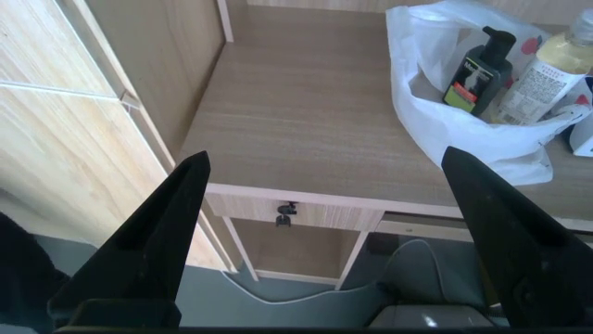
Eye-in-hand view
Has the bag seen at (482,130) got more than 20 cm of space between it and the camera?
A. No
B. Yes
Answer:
B
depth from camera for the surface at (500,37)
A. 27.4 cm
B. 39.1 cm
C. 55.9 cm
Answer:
B
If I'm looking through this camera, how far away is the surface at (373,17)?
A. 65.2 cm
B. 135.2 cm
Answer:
A
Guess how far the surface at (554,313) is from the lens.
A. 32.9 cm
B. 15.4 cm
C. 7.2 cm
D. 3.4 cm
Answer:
C
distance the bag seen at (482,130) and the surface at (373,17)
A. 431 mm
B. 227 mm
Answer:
A
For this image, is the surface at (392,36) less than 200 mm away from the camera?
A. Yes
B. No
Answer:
B
